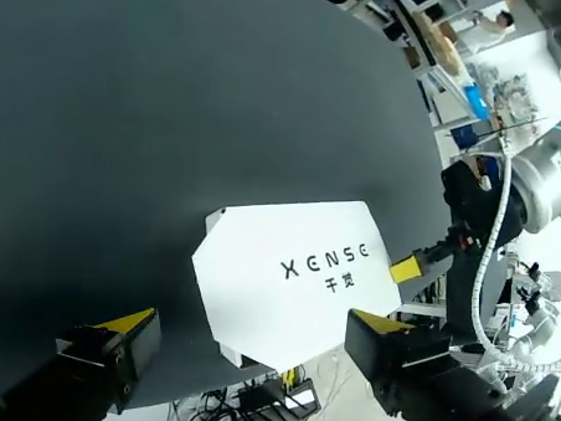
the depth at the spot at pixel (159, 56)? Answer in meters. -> It's roughly 0.242 m from the lens.
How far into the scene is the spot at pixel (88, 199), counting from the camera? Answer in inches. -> I'd estimate 7.4 in.
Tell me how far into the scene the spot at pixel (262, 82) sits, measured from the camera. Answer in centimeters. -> The camera is 31.8 cm from the spot at pixel (262, 82).
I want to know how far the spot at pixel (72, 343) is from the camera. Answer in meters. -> The spot at pixel (72, 343) sits about 0.057 m away.
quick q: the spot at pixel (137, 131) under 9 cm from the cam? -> No
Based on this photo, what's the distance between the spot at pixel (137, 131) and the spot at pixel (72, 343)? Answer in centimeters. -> Around 21.7 cm.
